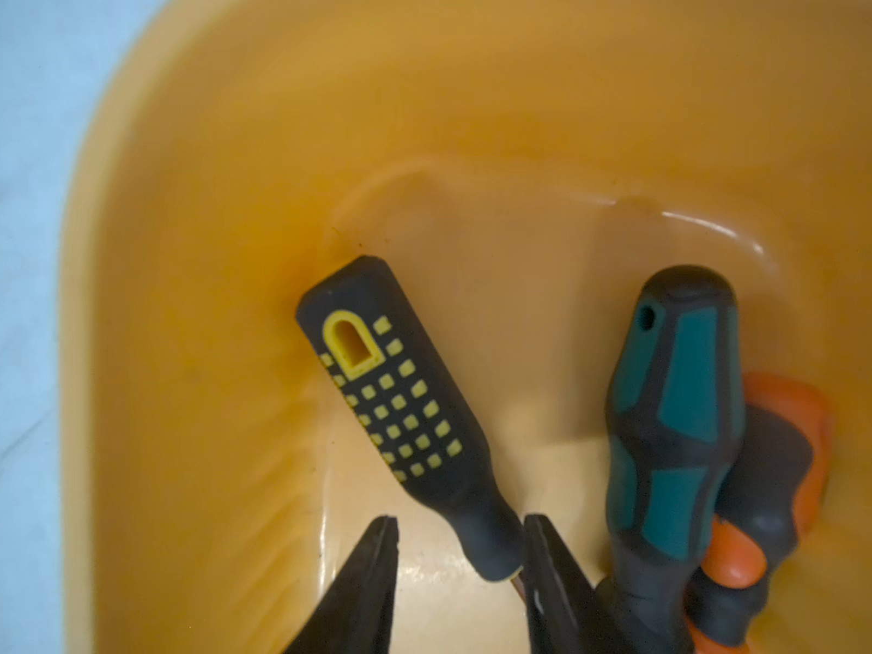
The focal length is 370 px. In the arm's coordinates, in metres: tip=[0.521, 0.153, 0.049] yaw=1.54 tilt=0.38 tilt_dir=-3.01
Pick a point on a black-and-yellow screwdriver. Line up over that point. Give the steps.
Black-and-yellow screwdriver: pixel (356, 316)
Going straight down, the gripper lands at: (463, 532)
Error right in the picture ≈ -0.026 m
Error up in the picture ≈ 0.053 m
Picture right, in the arm's axes = (cos(yaw), sin(yaw)) = (cos(1.54), sin(1.54)) = (0.031, 1.000)
Picture up, in the arm's axes = (-sin(yaw), cos(yaw)) = (-1.000, 0.031)
Move = error right × picture right + error up × picture up = -0.026 × (0.031, 1.000) + 0.053 × (-1.000, 0.031) = (-0.054, -0.024) m
Target = tip + move = (0.521, 0.153) + (-0.054, -0.024) = (0.467, 0.129) m
Distance to move = √((-0.054)² + (-0.024)²) = 0.059 m
Lined up already (within 0.02 m)? 0.059 ≥ 0.02, so no
